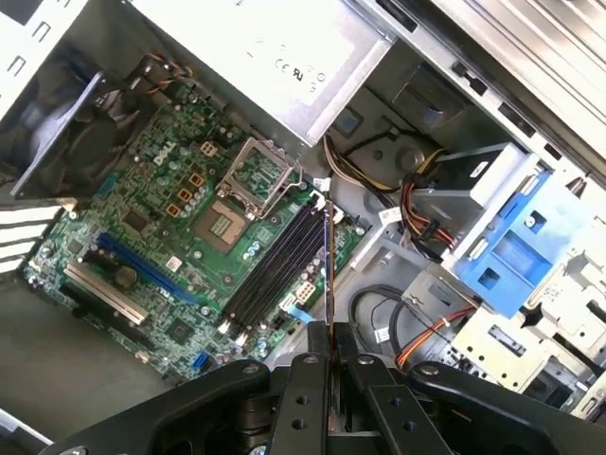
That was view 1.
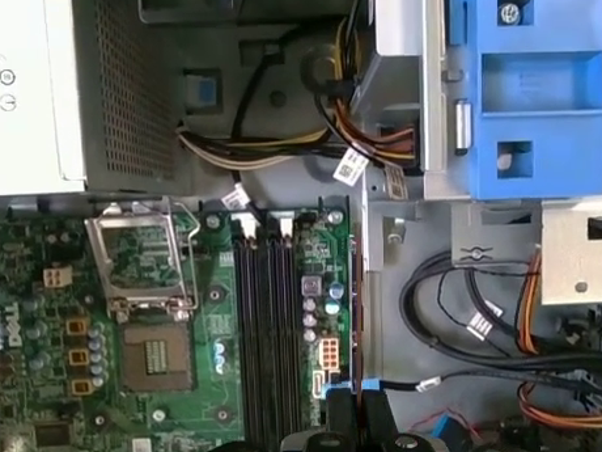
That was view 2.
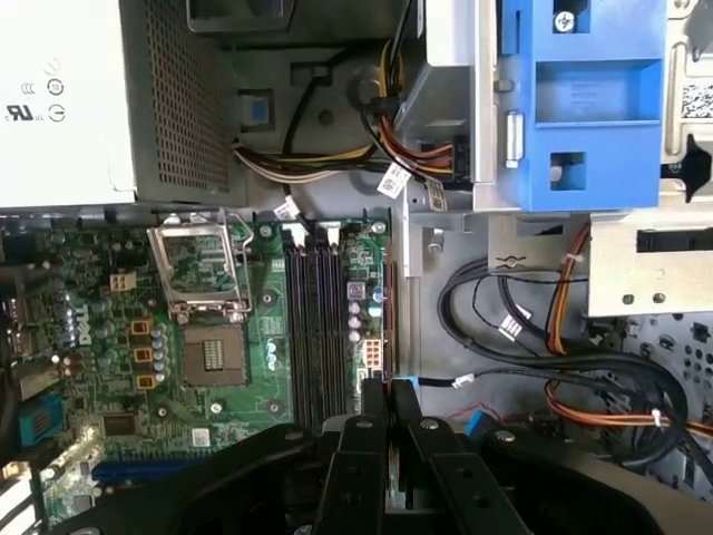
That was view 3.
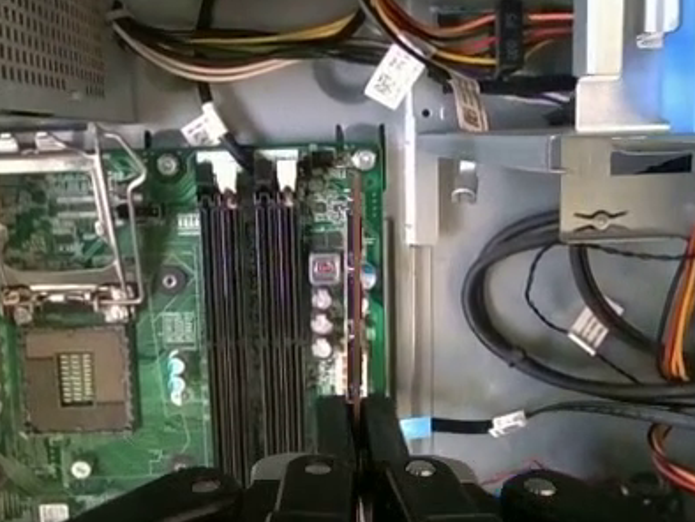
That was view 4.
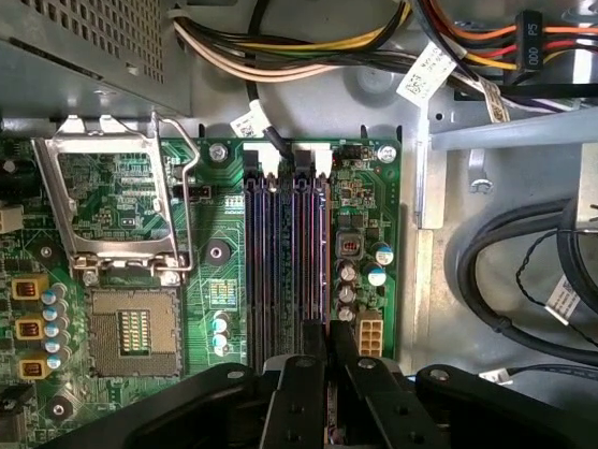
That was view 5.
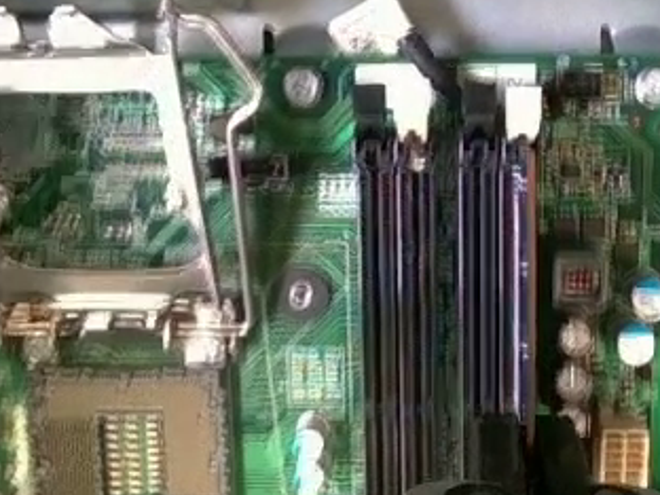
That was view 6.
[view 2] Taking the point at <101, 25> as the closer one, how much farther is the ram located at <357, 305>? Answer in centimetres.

13

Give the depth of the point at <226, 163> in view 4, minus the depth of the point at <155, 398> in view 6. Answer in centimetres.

5

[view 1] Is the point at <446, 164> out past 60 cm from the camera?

Nope

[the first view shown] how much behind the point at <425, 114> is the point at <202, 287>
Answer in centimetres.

15

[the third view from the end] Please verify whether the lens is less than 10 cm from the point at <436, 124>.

Nope

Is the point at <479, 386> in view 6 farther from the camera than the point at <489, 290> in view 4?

Nope

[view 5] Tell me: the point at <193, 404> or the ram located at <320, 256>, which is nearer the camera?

point at <193, 404>

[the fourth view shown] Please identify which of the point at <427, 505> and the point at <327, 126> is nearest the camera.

point at <427, 505>

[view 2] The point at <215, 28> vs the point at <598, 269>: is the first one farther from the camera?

Yep

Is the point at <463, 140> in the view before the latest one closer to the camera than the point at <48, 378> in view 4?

Yep

